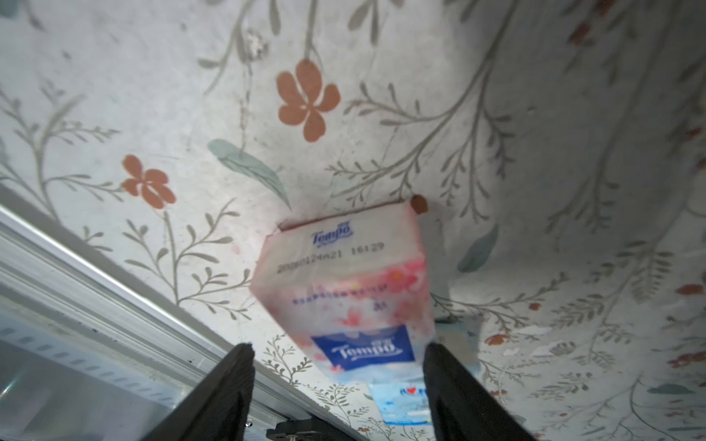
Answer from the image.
**How does the light blue packet seen at column 405, row 405 compare with the pink-white packet seen at column 343, row 289 in distance from the camera? Answer closer or farther. Return JSON.**
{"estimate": "farther"}

**From the wrist camera's view, toward which side should the light blue packet seen at column 405, row 405 be moved to get in line with the gripper? Return JSON.**
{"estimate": "left"}

**Does the pink-white packet seen at column 343, row 289 need to move down or up in the image so that it reaches the light blue packet seen at column 405, row 405? Return JSON.**
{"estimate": "down"}

